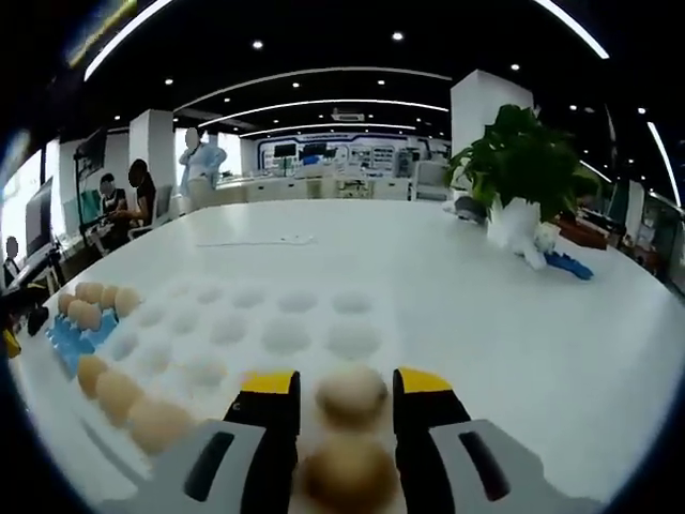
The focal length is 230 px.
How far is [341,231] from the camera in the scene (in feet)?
1.784

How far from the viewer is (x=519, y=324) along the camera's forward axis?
0.211m

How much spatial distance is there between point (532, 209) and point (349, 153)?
6.505m

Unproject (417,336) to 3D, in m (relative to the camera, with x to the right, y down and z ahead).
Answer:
(0.072, 0.071, 0.212)

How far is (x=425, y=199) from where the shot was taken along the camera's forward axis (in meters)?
2.627

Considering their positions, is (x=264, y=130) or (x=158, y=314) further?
(x=264, y=130)

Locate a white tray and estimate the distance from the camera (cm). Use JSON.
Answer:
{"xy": [286, 338], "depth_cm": 17.0}

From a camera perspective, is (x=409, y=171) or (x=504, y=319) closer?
(x=504, y=319)

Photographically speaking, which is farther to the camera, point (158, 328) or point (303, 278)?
point (303, 278)

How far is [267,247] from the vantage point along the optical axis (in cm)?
44.8

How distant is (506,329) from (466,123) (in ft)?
12.322

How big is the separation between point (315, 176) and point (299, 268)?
2683mm

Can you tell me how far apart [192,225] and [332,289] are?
0.748 meters

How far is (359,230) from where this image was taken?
551 millimetres

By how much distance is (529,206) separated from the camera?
358mm

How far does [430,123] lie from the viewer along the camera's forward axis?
5.321 meters

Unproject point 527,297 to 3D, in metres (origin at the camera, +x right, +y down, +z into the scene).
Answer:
(0.278, 0.048, 0.264)

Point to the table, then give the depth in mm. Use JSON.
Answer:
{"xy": [514, 320], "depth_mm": 219}

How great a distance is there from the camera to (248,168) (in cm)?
575.0
